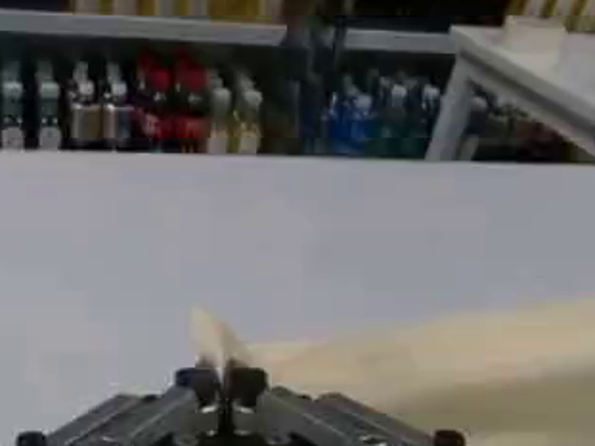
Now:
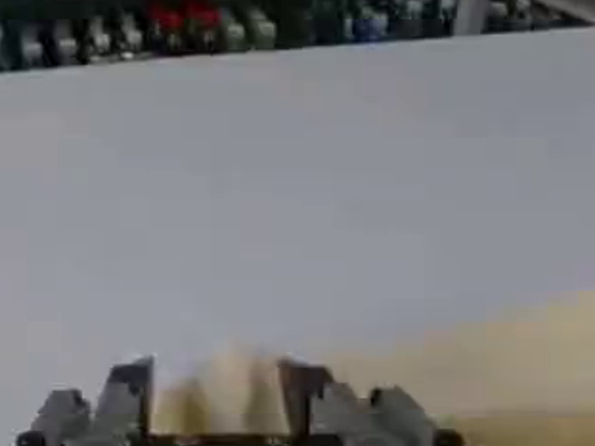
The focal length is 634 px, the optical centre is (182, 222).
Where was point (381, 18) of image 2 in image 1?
[366, 99]
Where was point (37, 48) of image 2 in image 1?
[17, 88]
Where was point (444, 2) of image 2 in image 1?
[428, 91]
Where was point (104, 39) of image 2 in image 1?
[88, 87]
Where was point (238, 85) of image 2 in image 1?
[236, 195]
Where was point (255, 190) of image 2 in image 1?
[255, 342]
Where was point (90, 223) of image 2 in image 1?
[72, 370]
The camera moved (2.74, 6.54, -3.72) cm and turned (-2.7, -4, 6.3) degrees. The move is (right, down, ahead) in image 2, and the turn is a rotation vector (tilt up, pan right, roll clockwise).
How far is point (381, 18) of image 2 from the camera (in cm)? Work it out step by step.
Same point in image 1: (366, 99)
Lens distortion: small
Corrected for the turn = (366, 99) rotated by (2.7, 4, -6.3) degrees = (400, 42)
Parallax in y = 42 - 18 = 24 px
Pixels from centre = 42 - 222 = -180 px
Depth = (focal length · move down - pixels from centre · move ahead) / parallax = (634 · 6.54 - (-180) · (-3.72)) / 24 = (4146.36 - 669.6) / 24 = 3476.76 / 24 = 144.9 cm
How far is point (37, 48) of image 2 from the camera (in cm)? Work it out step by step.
Same point in image 1: (17, 88)
Lens distortion: small
Corrected for the turn = (17, 88) rotated by (2.7, 4, -6.3) degrees = (47, 75)
Parallax in y = 75 - 48 = 27 px
Pixels from centre = 75 - 222 = -147 px
Depth = (focal length · move down - pixels from centre · move ahead) / parallax = (634 · 6.54 - (-147) · (-3.72)) / 27 = (4146.36 - 546.84) / 27 = 3599.52 / 27 = 133.3 cm
